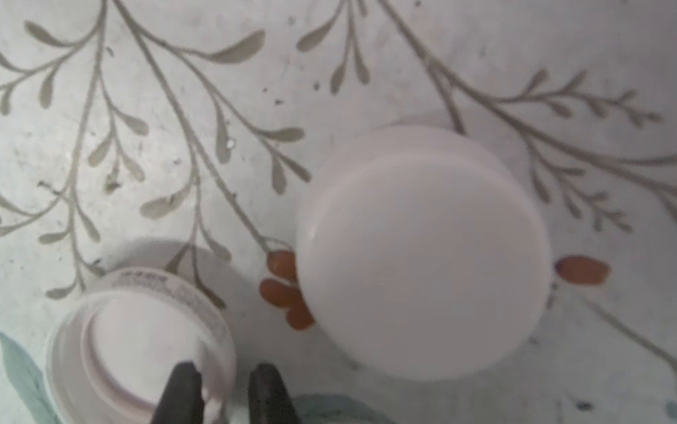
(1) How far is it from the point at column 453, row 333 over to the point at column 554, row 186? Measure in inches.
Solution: 1.1 in
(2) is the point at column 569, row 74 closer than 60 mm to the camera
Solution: No
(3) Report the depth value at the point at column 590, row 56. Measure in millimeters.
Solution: 82 mm
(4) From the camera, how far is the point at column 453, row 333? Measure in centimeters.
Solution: 9.0 cm
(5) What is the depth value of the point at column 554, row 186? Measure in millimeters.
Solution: 90 mm
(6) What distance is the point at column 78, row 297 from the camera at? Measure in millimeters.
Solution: 98 mm
